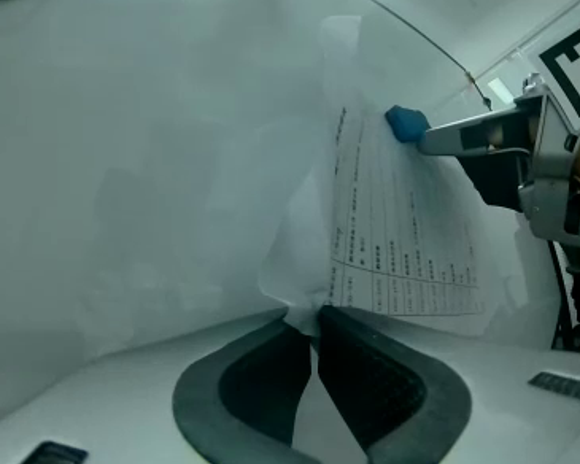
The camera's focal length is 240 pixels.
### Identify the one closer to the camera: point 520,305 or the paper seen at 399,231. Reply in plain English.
Between the paper seen at 399,231 and point 520,305, the nearer to the camera turns out to be the paper seen at 399,231.

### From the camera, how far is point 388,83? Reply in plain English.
Point 388,83 sits 25.4 cm from the camera.

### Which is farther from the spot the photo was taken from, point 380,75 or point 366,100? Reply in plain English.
Ranking point 380,75 and point 366,100 by depth, the farther comes out as point 380,75.

